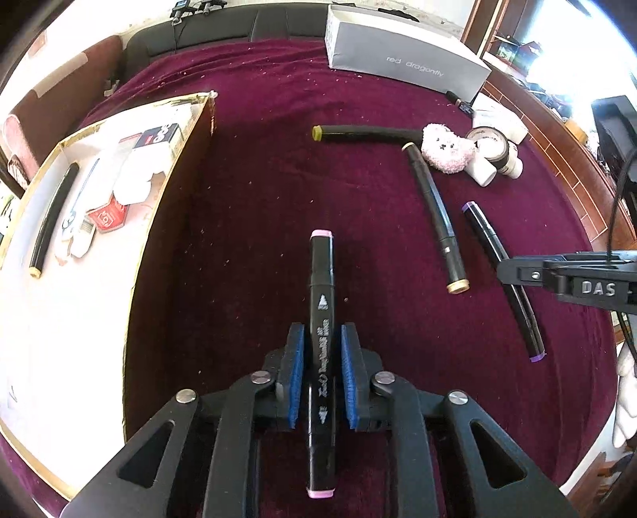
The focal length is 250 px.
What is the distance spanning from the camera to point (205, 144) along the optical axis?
17.1cm

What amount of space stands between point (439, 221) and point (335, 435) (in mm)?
151

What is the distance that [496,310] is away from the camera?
0.478ft

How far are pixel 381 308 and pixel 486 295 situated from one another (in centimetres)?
8.9

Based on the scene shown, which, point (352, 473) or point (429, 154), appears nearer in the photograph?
point (352, 473)

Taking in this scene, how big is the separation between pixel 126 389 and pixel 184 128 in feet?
0.60

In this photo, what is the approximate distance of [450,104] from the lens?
302 millimetres

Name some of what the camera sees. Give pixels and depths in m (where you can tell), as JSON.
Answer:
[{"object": "dark red cloth", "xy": [259, 191], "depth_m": 0.164}, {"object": "open cardboard box", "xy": [171, 167], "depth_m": 0.113}, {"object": "grey box", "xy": [398, 56]}, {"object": "tan-capped marker", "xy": [434, 215], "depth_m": 0.162}, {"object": "fluffy pink toy", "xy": [448, 154], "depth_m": 0.188}, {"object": "yellow-capped marker", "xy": [358, 134], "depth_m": 0.196}]

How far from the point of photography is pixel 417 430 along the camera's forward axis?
51 millimetres

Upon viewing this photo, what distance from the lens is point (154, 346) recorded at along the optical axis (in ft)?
0.32

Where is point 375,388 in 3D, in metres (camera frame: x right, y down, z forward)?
(0.019, 0.039, 0.072)

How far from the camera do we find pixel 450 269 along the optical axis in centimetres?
14.5

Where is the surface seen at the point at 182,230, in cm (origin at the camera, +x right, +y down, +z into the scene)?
(-9.1, -2.7, 14.3)

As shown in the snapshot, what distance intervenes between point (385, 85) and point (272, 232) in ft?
1.08

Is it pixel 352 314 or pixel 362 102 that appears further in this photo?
pixel 362 102

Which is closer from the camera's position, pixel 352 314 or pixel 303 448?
pixel 303 448

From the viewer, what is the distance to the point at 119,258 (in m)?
0.13

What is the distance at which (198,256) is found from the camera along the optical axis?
0.450 ft
